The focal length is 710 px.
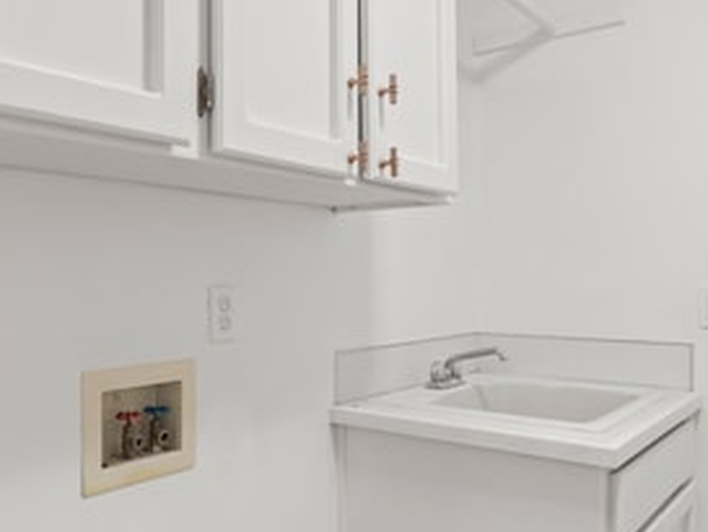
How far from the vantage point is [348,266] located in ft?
6.17

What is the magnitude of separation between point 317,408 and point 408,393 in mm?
387

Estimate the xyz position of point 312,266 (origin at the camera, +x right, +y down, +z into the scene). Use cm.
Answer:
(-11, 0, 174)

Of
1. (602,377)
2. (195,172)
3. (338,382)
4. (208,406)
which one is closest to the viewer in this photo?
(195,172)

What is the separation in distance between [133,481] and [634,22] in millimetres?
1976

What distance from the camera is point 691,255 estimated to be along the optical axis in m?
2.21

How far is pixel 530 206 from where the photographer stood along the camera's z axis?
248 centimetres

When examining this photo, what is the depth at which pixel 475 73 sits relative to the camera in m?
2.60

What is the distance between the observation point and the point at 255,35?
3.75ft

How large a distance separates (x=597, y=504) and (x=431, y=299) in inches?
36.4

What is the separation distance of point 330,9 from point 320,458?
41.0 inches

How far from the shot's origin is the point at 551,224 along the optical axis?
2440 millimetres

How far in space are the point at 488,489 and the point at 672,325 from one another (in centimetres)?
96

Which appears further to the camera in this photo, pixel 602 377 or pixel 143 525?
pixel 602 377

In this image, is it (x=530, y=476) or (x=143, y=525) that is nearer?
(x=143, y=525)

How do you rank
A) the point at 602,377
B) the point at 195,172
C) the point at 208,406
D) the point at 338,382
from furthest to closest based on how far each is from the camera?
the point at 602,377, the point at 338,382, the point at 208,406, the point at 195,172

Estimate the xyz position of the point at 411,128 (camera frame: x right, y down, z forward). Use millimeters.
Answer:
(108, -284, 1538)

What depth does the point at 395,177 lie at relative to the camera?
1.46m

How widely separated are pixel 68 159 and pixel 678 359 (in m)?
1.85

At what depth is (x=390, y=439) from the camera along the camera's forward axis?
68.1 inches

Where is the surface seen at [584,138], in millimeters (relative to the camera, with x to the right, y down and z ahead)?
(707, -393, 2384)

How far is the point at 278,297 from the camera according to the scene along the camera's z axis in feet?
5.36

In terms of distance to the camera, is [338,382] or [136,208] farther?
[338,382]
